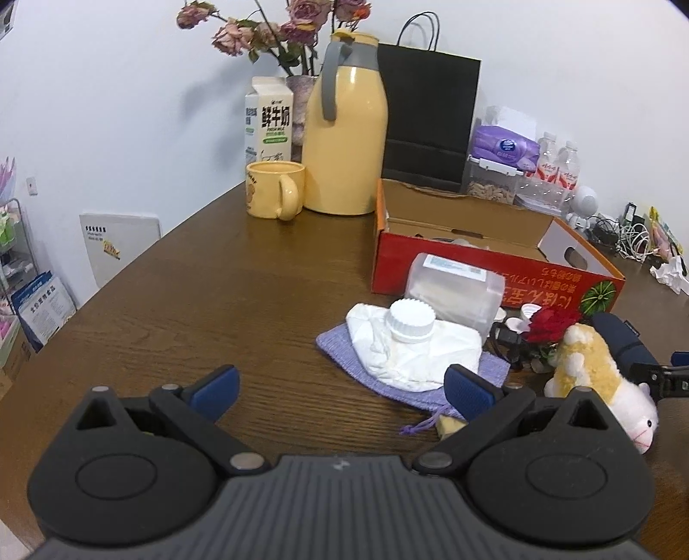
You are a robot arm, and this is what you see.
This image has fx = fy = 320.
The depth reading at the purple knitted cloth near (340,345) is 245 millimetres.
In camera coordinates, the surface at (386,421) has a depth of 207 millimetres.
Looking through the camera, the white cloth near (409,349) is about 241 millimetres away.
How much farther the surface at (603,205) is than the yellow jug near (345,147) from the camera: 186 millimetres.
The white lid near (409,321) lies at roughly 244 millimetres from the camera.
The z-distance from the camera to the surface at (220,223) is 464 millimetres.
